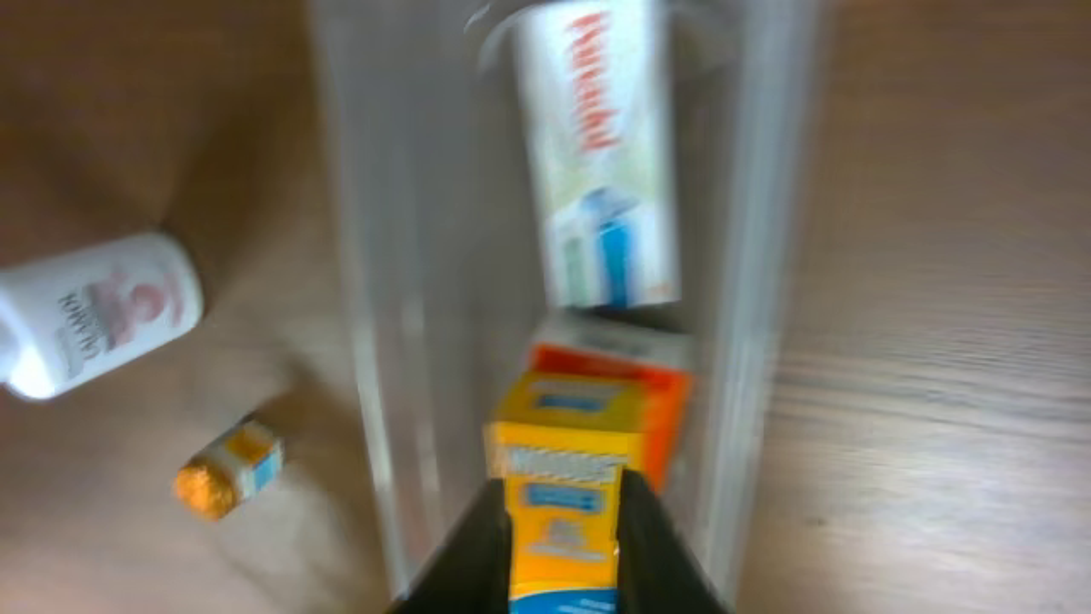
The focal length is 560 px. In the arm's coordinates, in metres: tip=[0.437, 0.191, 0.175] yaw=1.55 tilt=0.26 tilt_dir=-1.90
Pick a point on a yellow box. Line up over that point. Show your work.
Yellow box: at (566, 425)
Where the gripper would land: (630, 267)
Offset right in the picture: about -0.015 m
Offset up in the picture: about -0.046 m
Picture right, in the arm's axes = (cos(yaw), sin(yaw)) = (cos(1.55), sin(1.55)) = (0.021, 1.000)
Picture up, in the arm's axes = (-sin(yaw), cos(yaw)) = (-1.000, 0.021)
Move = offset right * picture right + offset up * picture up = -0.015 * (0.021, 1.000) + (-0.046) * (-1.000, 0.021) = (0.046, -0.016) m
New position = tip + move = (0.437, 0.191) + (0.046, -0.016) = (0.483, 0.175) m
Length of the move = sqrt(0.046^2 + (-0.016)^2) = 0.049 m
Lined up already (within 0.02 m)? 0.049 >= 0.02, so no
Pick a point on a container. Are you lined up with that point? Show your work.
Container: at (96, 304)
Where the gripper would land: (630, 267)
Offset right in the picture: about -0.260 m
Offset up in the picture: about -0.030 m
Picture right, in the arm's axes = (cos(yaw), sin(yaw)) = (cos(1.55), sin(1.55)) = (0.021, 1.000)
Picture up, in the arm's axes = (-sin(yaw), cos(yaw)) = (-1.000, 0.021)
Move = offset right * picture right + offset up * picture up = -0.260 * (0.021, 1.000) + (-0.030) * (-1.000, 0.021) = (0.025, -0.261) m
New position = tip + move = (0.437, 0.191) + (0.025, -0.261) = (0.462, -0.070) m
Length of the move = sqrt(0.025^2 + (-0.261)^2) = 0.262 m
Lined up (within 0.02 m)? 0.262 >= 0.02, so no
